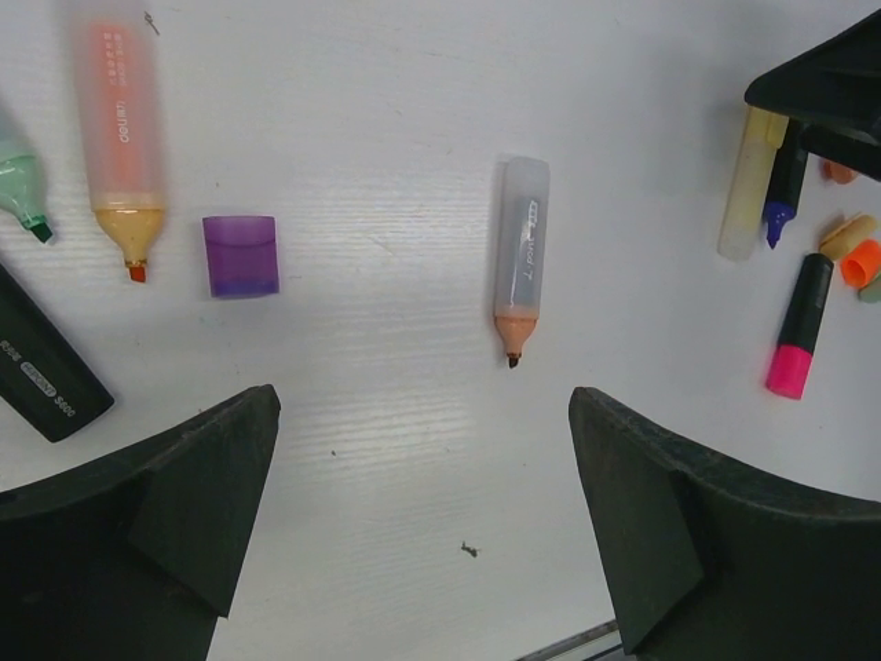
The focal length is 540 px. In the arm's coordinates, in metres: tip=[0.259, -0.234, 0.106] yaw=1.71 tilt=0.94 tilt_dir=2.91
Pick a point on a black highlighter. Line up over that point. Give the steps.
Black highlighter: at (47, 382)
Going straight down, the gripper lands at: (331, 368)
Error right in the picture ≈ -0.100 m
Error up in the picture ≈ 0.001 m
Picture right, in the arm's axes = (cos(yaw), sin(yaw)) = (cos(1.71), sin(1.71)) = (-0.139, 0.990)
Picture up, in the arm's axes = (-sin(yaw), cos(yaw)) = (-0.990, -0.139)
Move = error right · picture right + error up · picture up = -0.100 · (-0.139, 0.990) + 0.001 · (-0.990, -0.139) = (0.013, -0.099) m
New position = tip + move = (0.259, -0.234) + (0.013, -0.099) = (0.272, -0.333) m
Length of the move = √(0.013² + (-0.099)²) = 0.100 m
Already lined up (within 0.02 m)? 0.100 ≥ 0.02, so no
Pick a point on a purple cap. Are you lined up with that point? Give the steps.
Purple cap: at (240, 241)
Going straight down, the gripper lands at: (331, 368)
Error right in the picture ≈ -0.038 m
Error up in the picture ≈ 0.051 m
Picture right, in the arm's axes = (cos(yaw), sin(yaw)) = (cos(1.71), sin(1.71)) = (-0.139, 0.990)
Picture up, in the arm's axes = (-sin(yaw), cos(yaw)) = (-0.990, -0.139)
Move = error right · picture right + error up · picture up = -0.038 · (-0.139, 0.990) + 0.051 · (-0.990, -0.139) = (-0.045, -0.045) m
New position = tip + move = (0.259, -0.234) + (-0.045, -0.045) = (0.214, -0.279) m
Length of the move = √((-0.045)² + (-0.045)²) = 0.064 m
Lined up (within 0.02 m)? 0.064 ≥ 0.02, so no
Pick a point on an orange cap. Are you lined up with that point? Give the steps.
Orange cap: at (861, 265)
Going straight down, the gripper lands at: (331, 368)
Error right in the picture ≈ 0.396 m
Error up in the picture ≈ 0.061 m
Picture right, in the arm's axes = (cos(yaw), sin(yaw)) = (cos(1.71), sin(1.71)) = (-0.139, 0.990)
Picture up, in the arm's axes = (-sin(yaw), cos(yaw)) = (-0.990, -0.139)
Move = error right · picture right + error up · picture up = 0.396 · (-0.139, 0.990) + 0.061 · (-0.990, -0.139) = (-0.115, 0.384) m
New position = tip + move = (0.259, -0.234) + (-0.115, 0.384) = (0.144, 0.150) m
Length of the move = √((-0.115)² + 0.384²) = 0.401 m
Lined up (within 0.02 m)? 0.401 ≥ 0.02, so no
